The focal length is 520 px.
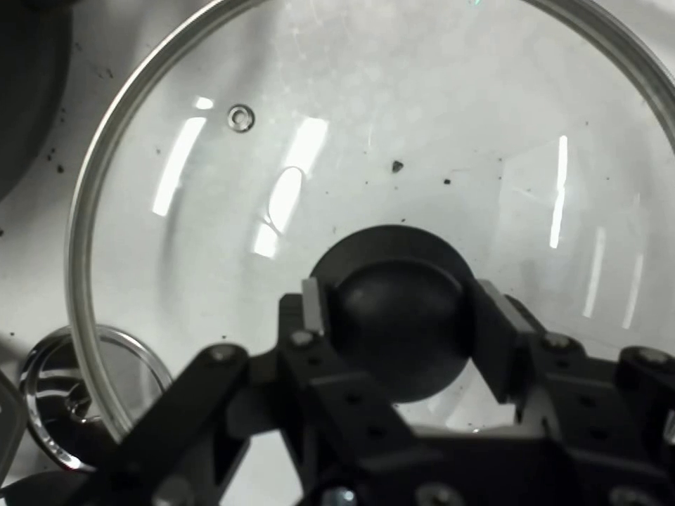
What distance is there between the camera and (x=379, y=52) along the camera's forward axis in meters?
0.249

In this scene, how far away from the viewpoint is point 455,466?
84 mm

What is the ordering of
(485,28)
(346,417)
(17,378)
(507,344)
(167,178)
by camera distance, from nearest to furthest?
(346,417) < (507,344) < (485,28) < (167,178) < (17,378)

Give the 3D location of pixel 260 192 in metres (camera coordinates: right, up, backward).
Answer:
(-0.040, 0.031, -0.267)

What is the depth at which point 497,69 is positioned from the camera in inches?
9.73

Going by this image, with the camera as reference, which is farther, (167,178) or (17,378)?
(17,378)

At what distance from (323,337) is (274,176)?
15.2 centimetres

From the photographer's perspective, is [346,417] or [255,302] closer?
[346,417]

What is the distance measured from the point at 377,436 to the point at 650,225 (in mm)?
223

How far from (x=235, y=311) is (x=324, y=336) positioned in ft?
0.526

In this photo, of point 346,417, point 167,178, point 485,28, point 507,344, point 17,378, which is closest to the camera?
point 346,417

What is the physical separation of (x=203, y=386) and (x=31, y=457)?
0.263 m

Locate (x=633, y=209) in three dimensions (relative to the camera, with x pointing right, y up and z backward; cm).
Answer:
(13.9, 2.0, -25.5)

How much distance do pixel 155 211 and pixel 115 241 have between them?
0.030 m

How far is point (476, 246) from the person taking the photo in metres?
0.263

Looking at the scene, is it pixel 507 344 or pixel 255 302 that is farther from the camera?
pixel 255 302

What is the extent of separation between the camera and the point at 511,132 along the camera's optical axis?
0.826 ft

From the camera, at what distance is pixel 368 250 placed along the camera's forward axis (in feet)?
0.556

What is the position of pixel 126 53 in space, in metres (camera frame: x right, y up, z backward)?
(-0.109, 0.103, -0.260)

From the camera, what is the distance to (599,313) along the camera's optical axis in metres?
0.265

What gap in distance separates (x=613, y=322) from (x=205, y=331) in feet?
0.691

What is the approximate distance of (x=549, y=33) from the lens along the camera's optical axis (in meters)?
0.243

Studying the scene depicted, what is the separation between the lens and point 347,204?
26.4 centimetres
